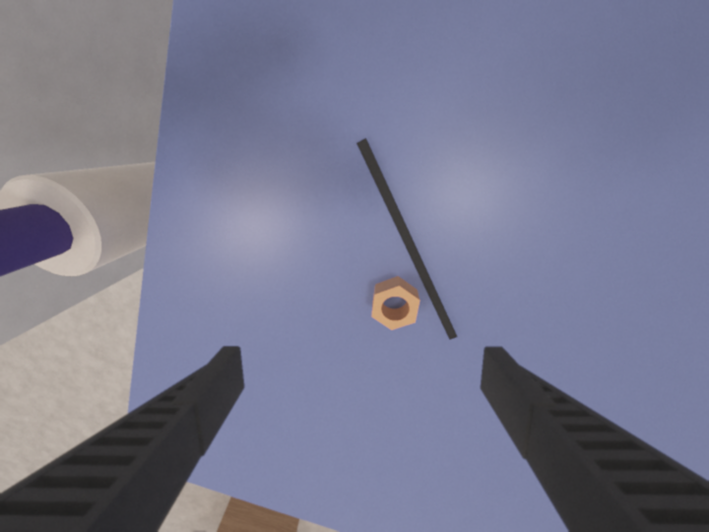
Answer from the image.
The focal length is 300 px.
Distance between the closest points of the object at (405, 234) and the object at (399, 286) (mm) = 7
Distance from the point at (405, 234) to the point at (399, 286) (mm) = 43
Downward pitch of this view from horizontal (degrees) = 67
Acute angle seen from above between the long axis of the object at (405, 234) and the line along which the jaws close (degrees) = 63
